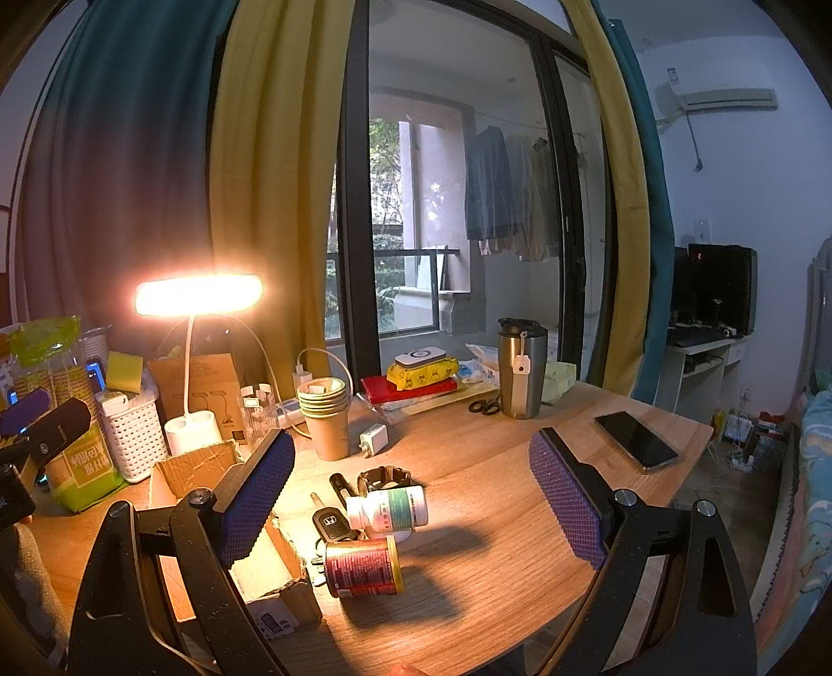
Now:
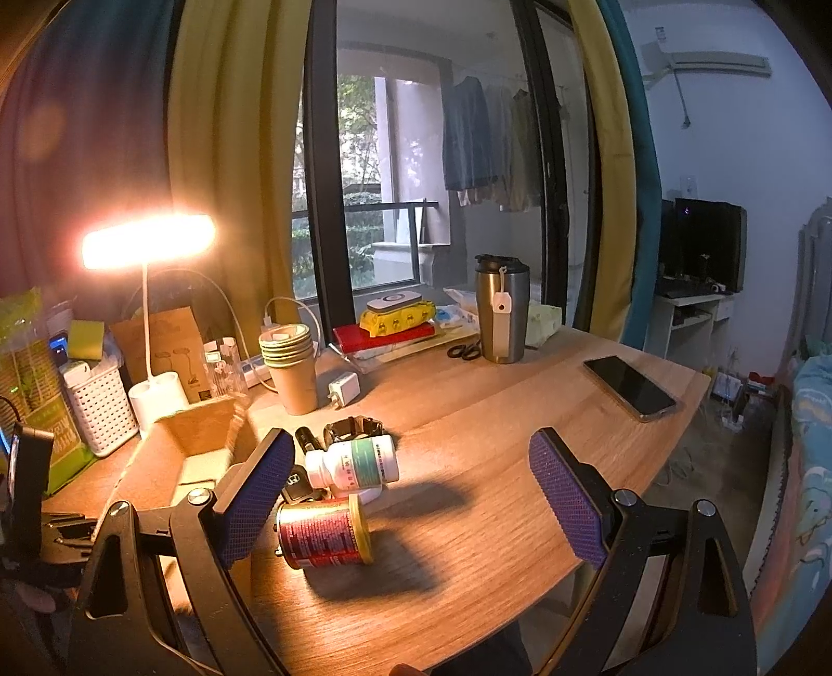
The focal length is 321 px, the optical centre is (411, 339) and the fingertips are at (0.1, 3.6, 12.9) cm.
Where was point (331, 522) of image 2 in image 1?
[372, 558]
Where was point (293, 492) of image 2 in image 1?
[330, 531]
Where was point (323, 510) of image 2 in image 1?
[364, 548]
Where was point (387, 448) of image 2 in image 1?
[419, 497]
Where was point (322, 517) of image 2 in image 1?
[364, 554]
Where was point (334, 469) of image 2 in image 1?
[373, 514]
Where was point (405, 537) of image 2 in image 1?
[431, 573]
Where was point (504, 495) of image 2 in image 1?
[518, 538]
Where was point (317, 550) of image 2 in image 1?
[358, 581]
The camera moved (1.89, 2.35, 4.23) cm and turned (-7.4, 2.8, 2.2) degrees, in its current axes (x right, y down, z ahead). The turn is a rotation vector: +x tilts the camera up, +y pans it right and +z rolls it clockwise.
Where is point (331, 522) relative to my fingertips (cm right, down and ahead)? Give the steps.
In image 1: (372, 558)
Lens distortion: too large to triangulate
Estimated depth ≈ 18.8 cm
Right of the camera ≈ -5.4 cm
Down from the camera ≈ 12.4 cm
Offset = (right, down, depth) - fingertips = (-5.4, 12.4, 18.8) - (0.1, 3.6, 12.9) = (-5.5, 8.8, 5.9) cm
Is that point where the fingertips would close? no
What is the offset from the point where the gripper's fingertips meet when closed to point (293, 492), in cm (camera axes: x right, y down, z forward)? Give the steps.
In image 1: (330, 531)
Lens distortion: too large to triangulate
Estimated depth ≈ 25.9 cm
Right of the camera ≈ -11.0 cm
Down from the camera ≈ 14.2 cm
Offset = (right, down, depth) - fingertips = (-11.0, 14.2, 25.9) - (0.1, 3.6, 12.9) = (-11.1, 10.6, 13.0) cm
Is that point where the fingertips would close? no
